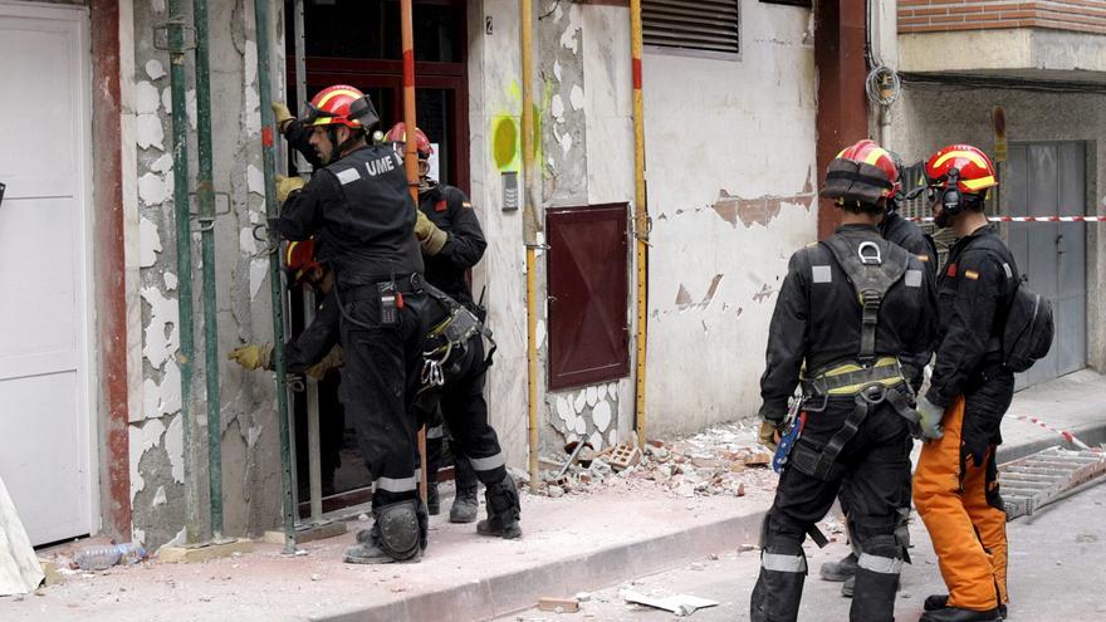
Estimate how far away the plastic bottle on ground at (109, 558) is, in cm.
1320.0
